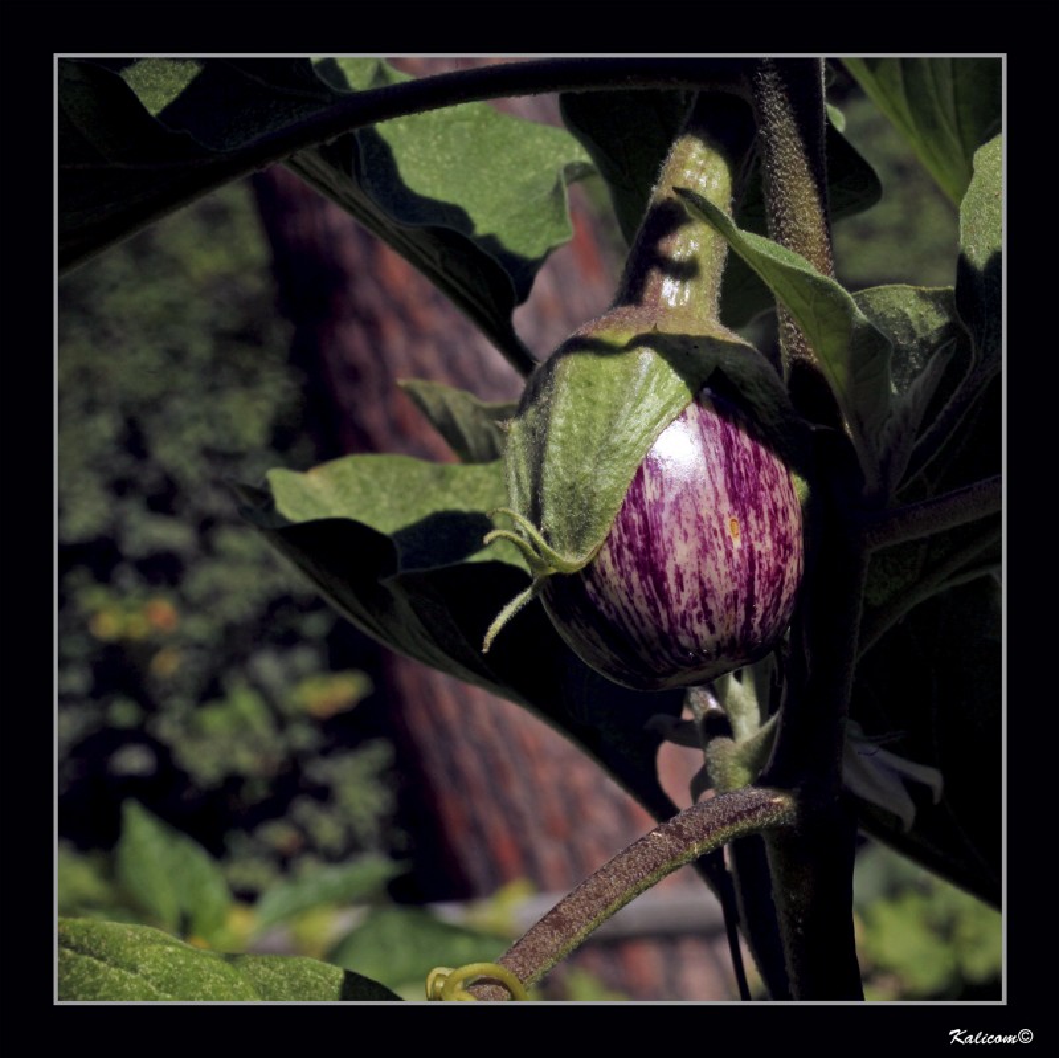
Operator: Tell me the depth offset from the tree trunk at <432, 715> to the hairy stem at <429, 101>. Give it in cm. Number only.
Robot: -199
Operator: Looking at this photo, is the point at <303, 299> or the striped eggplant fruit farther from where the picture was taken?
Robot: point at <303, 299>
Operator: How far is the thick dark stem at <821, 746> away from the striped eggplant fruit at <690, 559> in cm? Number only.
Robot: 6
